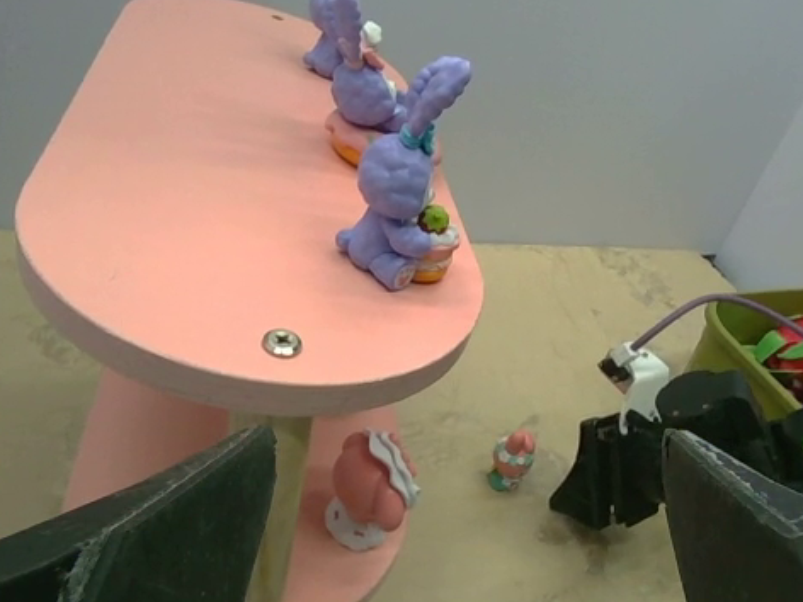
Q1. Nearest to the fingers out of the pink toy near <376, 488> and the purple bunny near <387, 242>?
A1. the purple bunny

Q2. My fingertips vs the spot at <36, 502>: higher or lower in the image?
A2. higher

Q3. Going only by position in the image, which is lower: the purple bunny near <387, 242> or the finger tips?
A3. the finger tips

